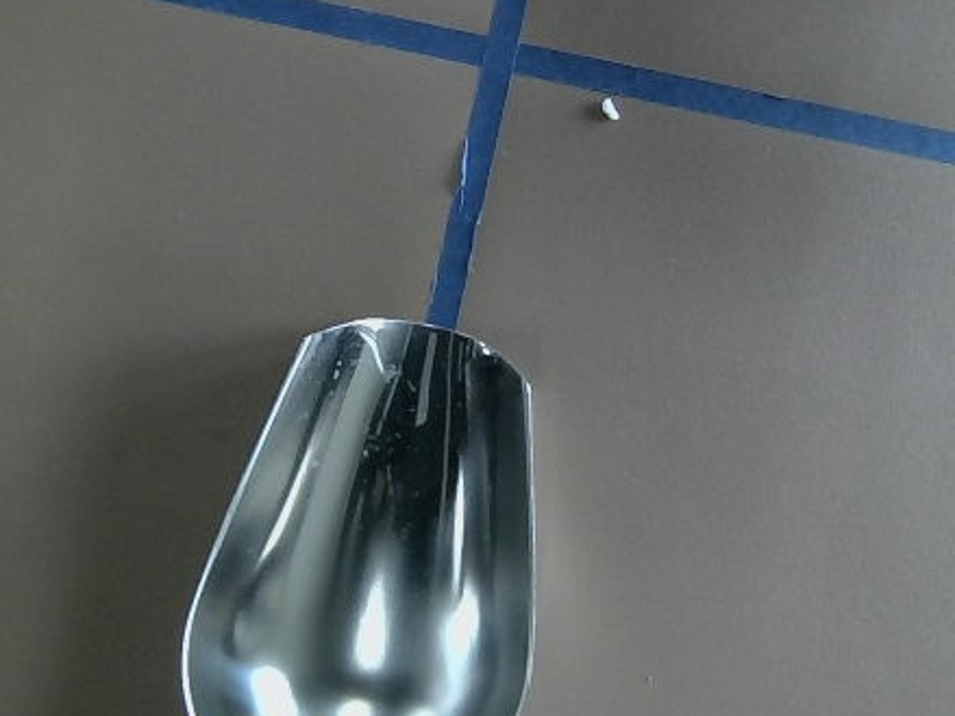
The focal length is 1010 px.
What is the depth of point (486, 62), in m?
0.324
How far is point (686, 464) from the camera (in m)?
0.324
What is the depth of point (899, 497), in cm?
32.3
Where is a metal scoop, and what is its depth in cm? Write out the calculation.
Position in the image: (362, 625)
Opposite edges: (188, 620), (531, 620)
Size in pixels = 531 - 188 = 343 px
Physical size ≈ 9.9 cm
Depth = focal length * physical size / size in pixels = 1010 * 9.9 / 343 = 29.2 cm
